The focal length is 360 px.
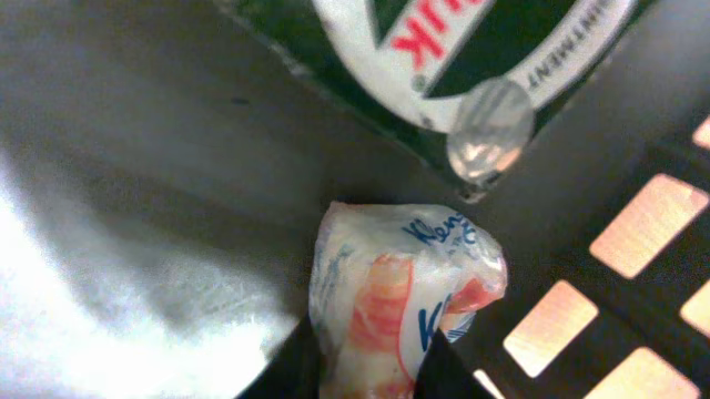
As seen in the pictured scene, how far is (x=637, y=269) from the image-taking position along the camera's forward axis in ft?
0.287

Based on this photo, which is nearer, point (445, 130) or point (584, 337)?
point (445, 130)

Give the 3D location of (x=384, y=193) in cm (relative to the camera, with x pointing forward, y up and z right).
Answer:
(8.6, 0.2, 0.6)

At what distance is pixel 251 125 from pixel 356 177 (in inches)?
1.01

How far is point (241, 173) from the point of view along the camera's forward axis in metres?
0.073

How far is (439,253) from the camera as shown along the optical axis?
0.218 ft

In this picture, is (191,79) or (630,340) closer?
(191,79)

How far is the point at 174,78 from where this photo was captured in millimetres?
61

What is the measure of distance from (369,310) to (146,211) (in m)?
0.048

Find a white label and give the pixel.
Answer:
[440,24]

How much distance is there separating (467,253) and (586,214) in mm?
51

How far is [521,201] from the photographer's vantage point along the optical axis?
0.319 feet

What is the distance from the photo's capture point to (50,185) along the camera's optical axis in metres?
0.063

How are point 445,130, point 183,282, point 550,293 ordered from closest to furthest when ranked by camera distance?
point 445,130, point 183,282, point 550,293

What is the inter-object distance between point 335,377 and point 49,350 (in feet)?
0.209

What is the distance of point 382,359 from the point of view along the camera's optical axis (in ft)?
0.211

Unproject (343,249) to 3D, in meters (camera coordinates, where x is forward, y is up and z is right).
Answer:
(0.068, -0.009, -0.003)

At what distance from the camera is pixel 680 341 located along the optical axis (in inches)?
3.05
